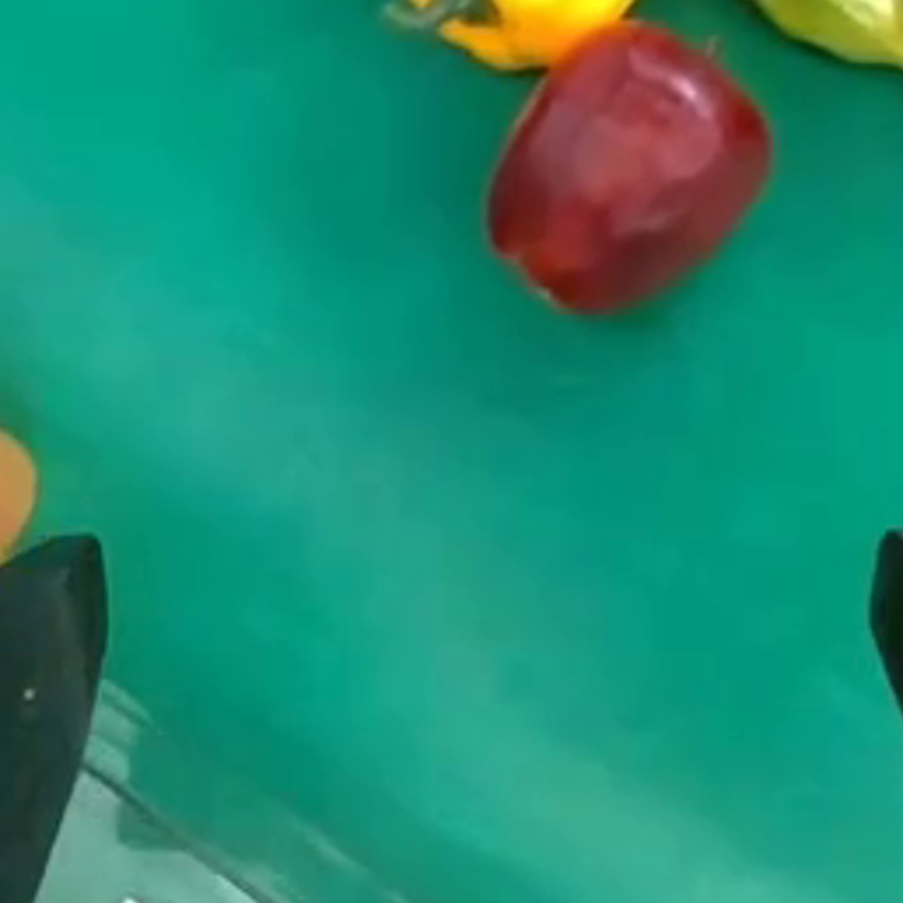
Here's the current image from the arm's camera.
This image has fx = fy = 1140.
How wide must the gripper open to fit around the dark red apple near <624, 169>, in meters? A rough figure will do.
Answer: 0.07 m
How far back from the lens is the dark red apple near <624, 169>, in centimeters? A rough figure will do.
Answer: 29 cm
